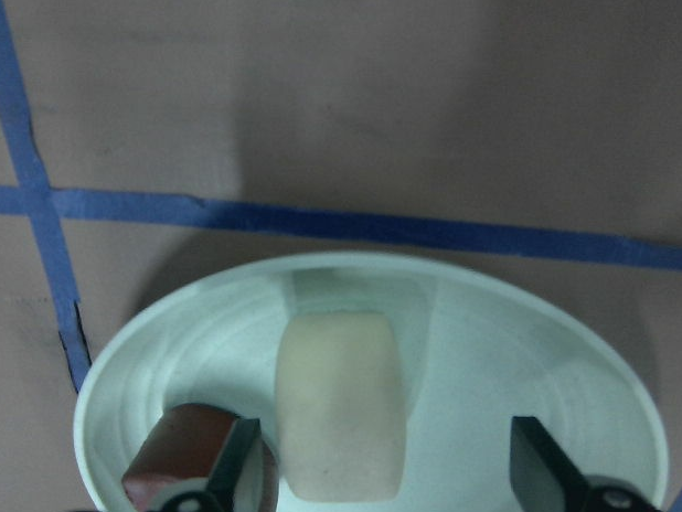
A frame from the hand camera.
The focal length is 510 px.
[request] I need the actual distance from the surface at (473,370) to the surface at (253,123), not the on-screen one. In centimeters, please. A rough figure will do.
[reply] 11 cm
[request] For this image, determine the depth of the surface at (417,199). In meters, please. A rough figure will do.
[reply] 0.15 m
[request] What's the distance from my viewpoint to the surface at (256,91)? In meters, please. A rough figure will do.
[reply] 0.13 m
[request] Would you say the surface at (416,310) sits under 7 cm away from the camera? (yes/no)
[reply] no
